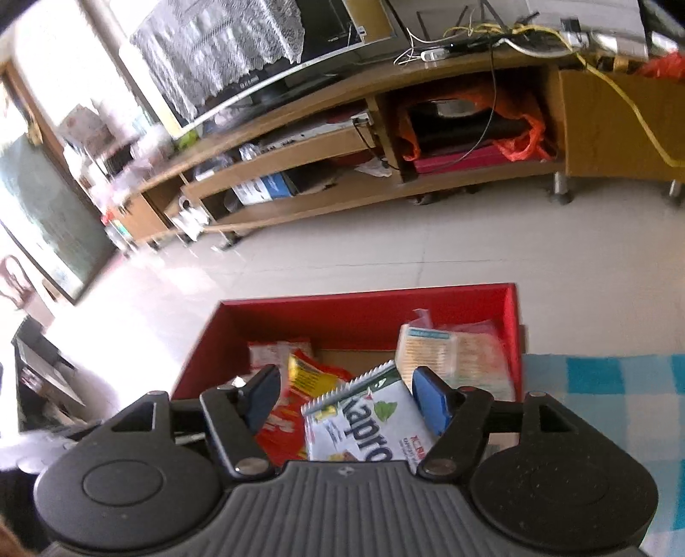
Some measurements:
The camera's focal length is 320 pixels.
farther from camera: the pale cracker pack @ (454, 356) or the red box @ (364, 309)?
I'd go with the red box.
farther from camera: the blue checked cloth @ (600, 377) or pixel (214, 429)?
I'd go with the blue checked cloth @ (600, 377).
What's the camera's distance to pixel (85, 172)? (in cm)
139.2 cm from the camera.
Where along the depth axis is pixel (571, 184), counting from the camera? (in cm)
Its depth is about 66.4 cm.
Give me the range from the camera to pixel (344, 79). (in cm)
68.2 cm, roughly.
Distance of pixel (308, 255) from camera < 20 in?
No.
